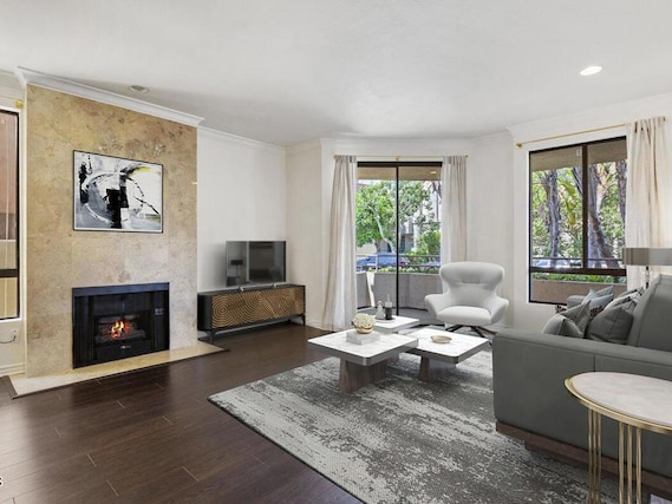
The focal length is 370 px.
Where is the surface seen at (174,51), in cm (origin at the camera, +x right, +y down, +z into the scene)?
(-130, -161, 293)

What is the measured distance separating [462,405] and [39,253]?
3941 millimetres

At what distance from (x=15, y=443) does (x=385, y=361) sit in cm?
281

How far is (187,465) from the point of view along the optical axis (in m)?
2.06

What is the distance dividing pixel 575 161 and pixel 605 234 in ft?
3.26

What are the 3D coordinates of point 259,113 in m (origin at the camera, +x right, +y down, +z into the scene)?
(-0.92, -1.66, 4.39)

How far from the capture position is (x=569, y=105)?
4261 millimetres

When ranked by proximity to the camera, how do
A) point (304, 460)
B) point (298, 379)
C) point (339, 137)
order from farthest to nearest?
point (339, 137) → point (298, 379) → point (304, 460)

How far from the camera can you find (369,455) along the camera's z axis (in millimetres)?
2164

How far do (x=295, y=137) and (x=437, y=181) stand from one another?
228 cm

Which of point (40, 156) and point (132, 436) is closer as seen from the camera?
point (132, 436)

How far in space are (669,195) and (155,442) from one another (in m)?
5.20

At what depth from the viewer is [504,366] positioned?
85.9 inches

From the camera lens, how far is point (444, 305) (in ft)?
15.8

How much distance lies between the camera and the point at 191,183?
15.0 ft

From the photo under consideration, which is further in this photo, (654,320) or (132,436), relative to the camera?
(132,436)

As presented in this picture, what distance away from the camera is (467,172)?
5576 mm

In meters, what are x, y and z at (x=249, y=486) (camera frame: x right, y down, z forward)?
(-0.45, 1.21, 1.89)

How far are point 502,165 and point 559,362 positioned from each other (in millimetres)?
3961

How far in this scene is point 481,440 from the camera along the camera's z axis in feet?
7.62

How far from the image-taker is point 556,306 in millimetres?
4673

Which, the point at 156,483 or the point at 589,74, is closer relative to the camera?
the point at 156,483

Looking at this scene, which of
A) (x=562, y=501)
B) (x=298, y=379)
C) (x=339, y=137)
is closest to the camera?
(x=562, y=501)
